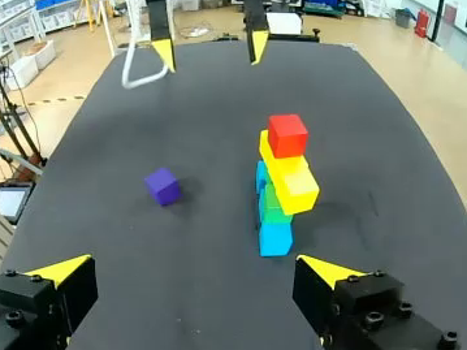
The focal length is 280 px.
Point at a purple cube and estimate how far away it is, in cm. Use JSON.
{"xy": [163, 185], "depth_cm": 32.9}
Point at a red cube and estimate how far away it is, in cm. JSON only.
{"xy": [288, 130], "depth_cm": 24.7}
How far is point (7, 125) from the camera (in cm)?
129.5
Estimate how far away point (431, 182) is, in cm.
32.1
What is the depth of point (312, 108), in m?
0.464
